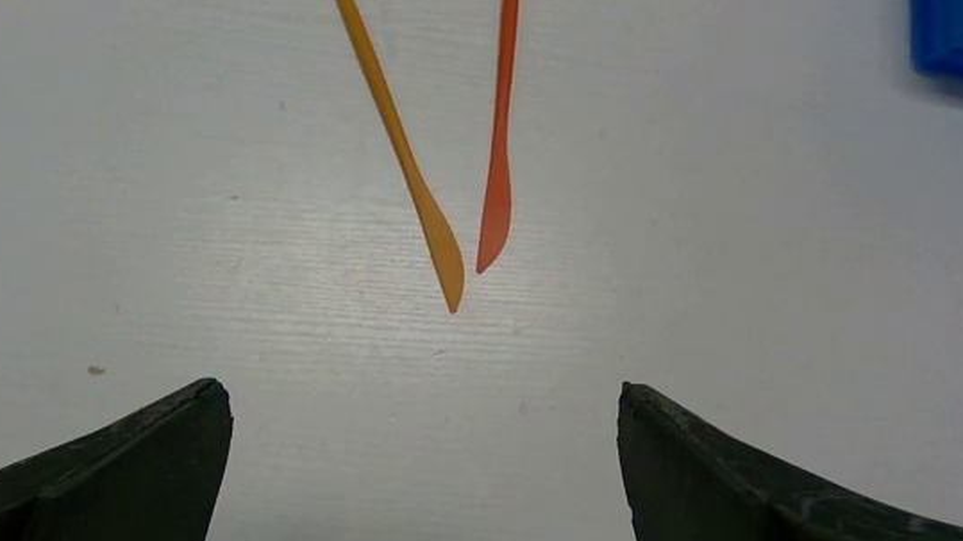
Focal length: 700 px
(1) How far ahead along the tool axis is the thin red-orange utensil @ (x=497, y=200) from the TCP?
Solution: Approximately 19.1 centimeters
(2) Do I correct left or right to get aligned with the thin red-orange utensil @ (x=497, y=200)?
Solution: Right
